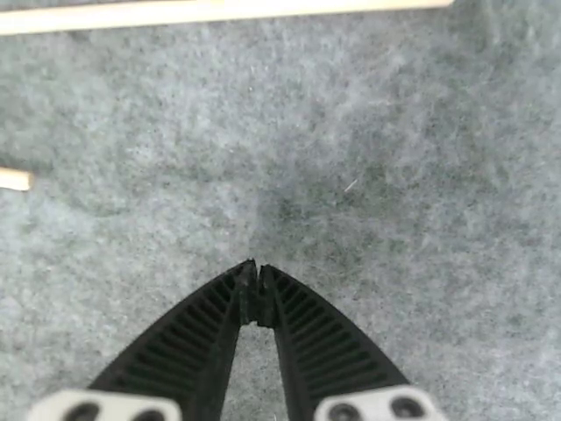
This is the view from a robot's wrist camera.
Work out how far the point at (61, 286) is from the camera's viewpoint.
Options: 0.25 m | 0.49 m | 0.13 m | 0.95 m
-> 0.13 m
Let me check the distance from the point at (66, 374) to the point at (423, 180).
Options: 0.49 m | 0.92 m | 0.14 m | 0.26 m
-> 0.14 m
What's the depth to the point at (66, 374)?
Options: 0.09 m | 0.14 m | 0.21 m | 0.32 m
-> 0.14 m
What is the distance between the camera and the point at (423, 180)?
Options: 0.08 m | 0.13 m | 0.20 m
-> 0.13 m
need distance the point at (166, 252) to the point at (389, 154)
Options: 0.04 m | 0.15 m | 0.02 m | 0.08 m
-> 0.08 m
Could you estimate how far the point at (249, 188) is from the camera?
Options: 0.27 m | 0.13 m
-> 0.13 m
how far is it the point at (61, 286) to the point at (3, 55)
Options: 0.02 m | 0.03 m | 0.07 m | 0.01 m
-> 0.07 m
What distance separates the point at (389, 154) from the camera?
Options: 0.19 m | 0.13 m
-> 0.13 m
